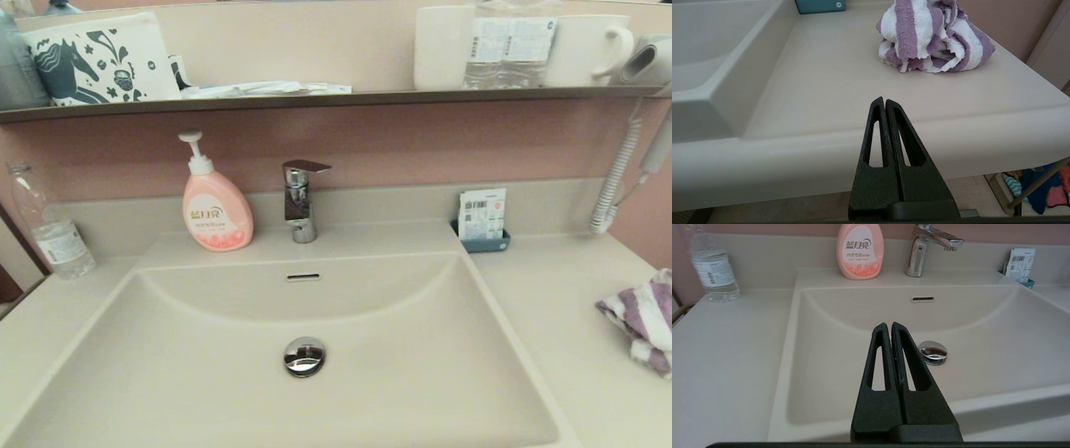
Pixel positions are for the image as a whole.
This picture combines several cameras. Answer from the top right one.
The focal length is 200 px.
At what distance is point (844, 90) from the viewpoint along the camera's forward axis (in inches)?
9.75

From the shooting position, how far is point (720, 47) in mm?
417

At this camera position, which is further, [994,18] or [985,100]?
[994,18]

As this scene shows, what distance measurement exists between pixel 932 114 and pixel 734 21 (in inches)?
16.91

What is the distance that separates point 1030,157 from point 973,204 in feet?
2.650

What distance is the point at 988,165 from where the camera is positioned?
212mm

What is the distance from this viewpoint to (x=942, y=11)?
10.12 inches

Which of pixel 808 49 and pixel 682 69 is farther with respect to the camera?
pixel 682 69

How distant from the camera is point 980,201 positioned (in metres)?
0.885

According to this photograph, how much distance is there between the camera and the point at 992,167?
215mm

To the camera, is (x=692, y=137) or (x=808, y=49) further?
(x=808, y=49)

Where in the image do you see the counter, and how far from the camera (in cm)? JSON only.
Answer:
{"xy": [833, 78], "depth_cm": 26.8}

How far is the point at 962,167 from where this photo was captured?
0.207 meters

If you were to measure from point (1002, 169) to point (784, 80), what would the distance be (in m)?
0.286

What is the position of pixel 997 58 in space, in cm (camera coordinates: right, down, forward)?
(18.1, -7.9, 28.6)

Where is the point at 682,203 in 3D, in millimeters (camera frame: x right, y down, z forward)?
(-188, 90, 196)

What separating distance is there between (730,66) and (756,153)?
0.098 m

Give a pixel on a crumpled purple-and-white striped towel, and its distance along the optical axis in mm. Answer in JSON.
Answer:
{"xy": [931, 38], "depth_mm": 241}

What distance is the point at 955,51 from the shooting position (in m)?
0.245
